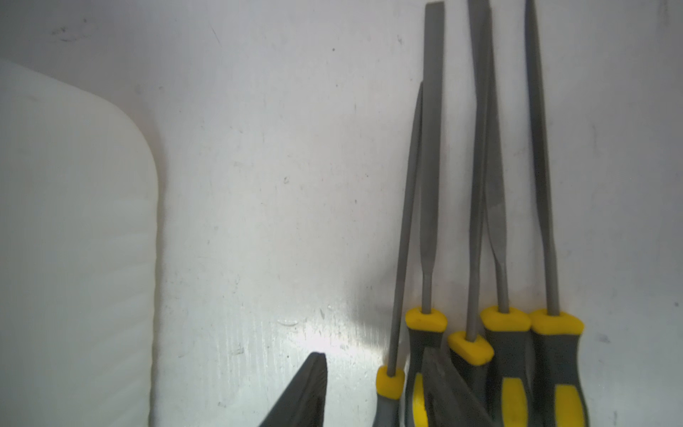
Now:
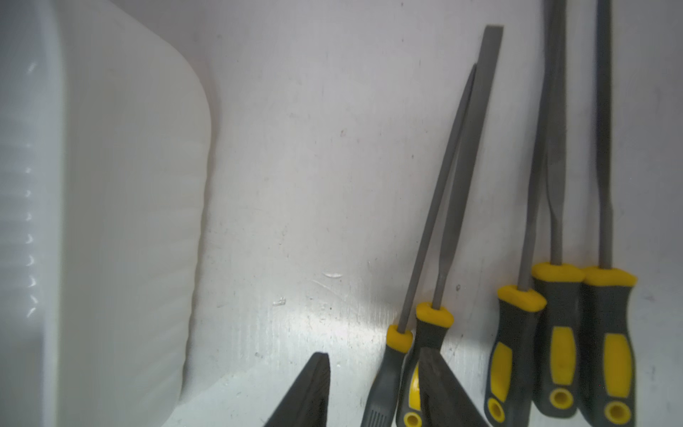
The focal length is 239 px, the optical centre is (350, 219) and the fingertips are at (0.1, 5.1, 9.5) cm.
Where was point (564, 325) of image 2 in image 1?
[514, 376]
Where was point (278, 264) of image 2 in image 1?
[233, 312]
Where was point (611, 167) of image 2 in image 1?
[551, 208]
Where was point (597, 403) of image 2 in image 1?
out of view
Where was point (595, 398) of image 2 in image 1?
out of view
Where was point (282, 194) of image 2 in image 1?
[232, 243]
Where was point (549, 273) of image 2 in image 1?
[495, 322]
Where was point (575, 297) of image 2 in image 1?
[524, 345]
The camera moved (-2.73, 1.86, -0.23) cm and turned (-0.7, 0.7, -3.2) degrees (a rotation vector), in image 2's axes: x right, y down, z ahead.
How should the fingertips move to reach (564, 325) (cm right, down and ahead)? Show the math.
Same point in image 1: (514, 376)
Lens distortion: small
With the camera's turn undone = (514, 376) rotated by (0.7, -0.7, 3.2) degrees = (500, 379)
Disparity in x = 500 − 564 = -64 px
Pixels from centre = 500 − 350 = 150 px
Depth = (focal length × move right − pixels from centre × move ahead) ÷ disparity = (239 × (-2.73) − 150 × (-0.23)) ÷ (-64) = (-652.47 − (-34.5)) ÷ (-64) = -617.97 ÷ (-64) = 9.7 cm
Right of the camera ≈ 8.6 cm
Down from the camera ≈ 4.0 cm
Offset = (right, down, depth) − fingertips = (8.6, 4.0, 9.7) − (0.1, 5.1, 9.5) = (8.5, -1.1, 0.2) cm
Between the fingers? no
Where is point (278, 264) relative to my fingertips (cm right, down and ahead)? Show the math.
Same point in image 1: (233, 312)
Lens distortion: small
With the camera's turn undone = (233, 312) rotated by (0.7, -0.7, 3.2) degrees = (225, 302)
Disparity in x = 225 − 278 = -53 px
Pixels from centre = 225 − 350 = -125 px
Depth = (focal length × move right − pixels from centre × move ahead) ÷ disparity = (239 × (-2.73) − (-125) × (-0.23)) ÷ (-53) = (-652.47 − 28.75) ÷ (-53) = -681.22 ÷ (-53) = 12.9 cm
Right of the camera ≈ -3.9 cm
Down from the camera ≈ 2.2 cm
Offset = (right, down, depth) − fingertips = (-3.9, 2.2, 12.9) − (0.1, 5.1, 9.5) = (-4.0, -2.9, 3.4) cm
Between the fingers? no
